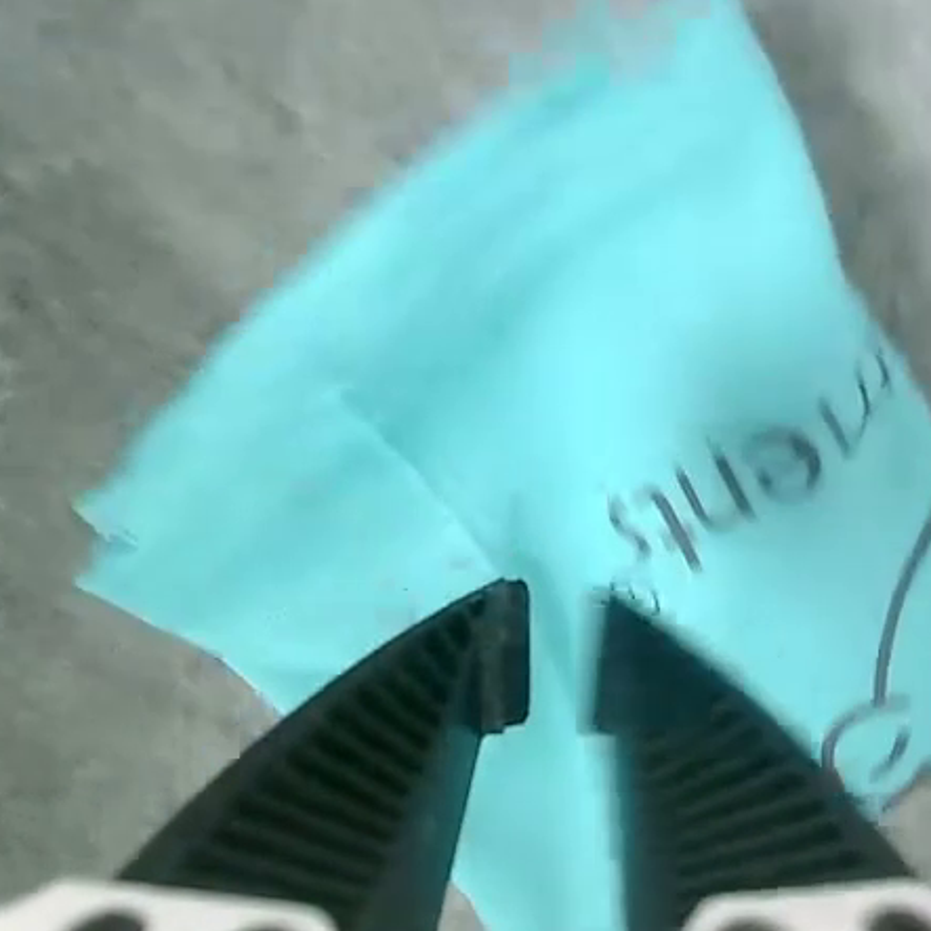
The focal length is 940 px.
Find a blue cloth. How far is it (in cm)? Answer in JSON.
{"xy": [587, 362], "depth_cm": 18.4}
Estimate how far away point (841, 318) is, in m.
0.185
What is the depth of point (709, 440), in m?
0.193
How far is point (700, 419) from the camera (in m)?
0.191
